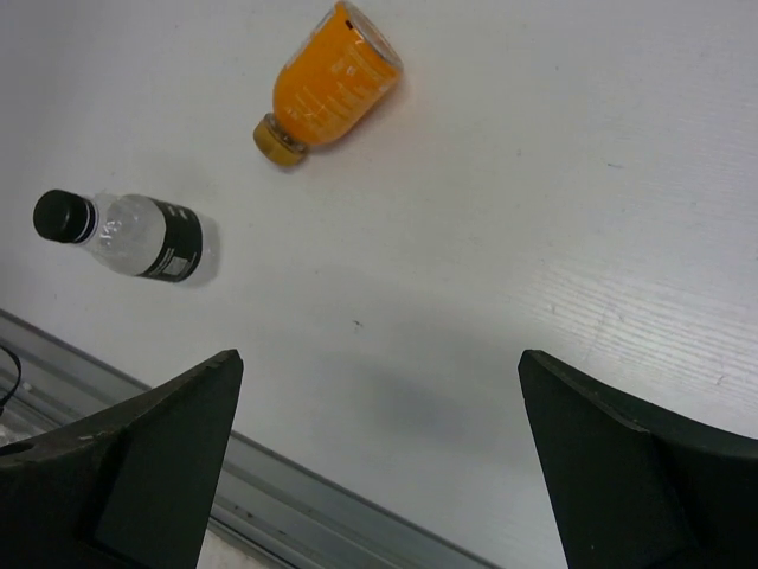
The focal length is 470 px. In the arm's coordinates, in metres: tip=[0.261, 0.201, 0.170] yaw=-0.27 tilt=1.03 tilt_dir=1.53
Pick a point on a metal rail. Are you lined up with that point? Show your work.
Metal rail: pixel (295, 520)
Going straight down, the gripper lands at: (474, 357)
Error right in the picture ≈ -0.138 m
Error up in the picture ≈ -0.122 m
Picture right, in the arm's axes = (cos(yaw), sin(yaw)) = (cos(-0.27), sin(-0.27)) = (0.964, -0.267)
Picture up, in the arm's axes = (-sin(yaw), cos(yaw)) = (0.267, 0.964)
Move = error right × picture right + error up × picture up = -0.138 × (0.964, -0.267) + (-0.122) × (0.267, 0.964) = (-0.166, -0.081) m
Target = tip + move = (0.261, 0.201) + (-0.166, -0.081) = (0.095, 0.120) m
Distance to move = √((-0.166)² + (-0.081)²) = 0.185 m
Lined up (within 0.02 m)? 0.185 ≥ 0.02, so no
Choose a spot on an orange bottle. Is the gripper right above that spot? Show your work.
Orange bottle: pixel (327, 87)
Going straight down, the gripper lands at: (474, 357)
Error right in the picture ≈ -0.082 m
Error up in the picture ≈ 0.182 m
Picture right, in the arm's axes = (cos(yaw), sin(yaw)) = (cos(-0.27), sin(-0.27)) = (0.964, -0.267)
Picture up, in the arm's axes = (-sin(yaw), cos(yaw)) = (0.267, 0.964)
Move = error right × picture right + error up × picture up = -0.082 × (0.964, -0.267) + 0.182 × (0.267, 0.964) = (-0.030, 0.197) m
Target = tip + move = (0.261, 0.201) + (-0.030, 0.197) = (0.231, 0.398) m
Distance to move = √((-0.030)² + 0.197²) = 0.199 m
Lined up (within 0.02 m)? 0.199 ≥ 0.02, so no
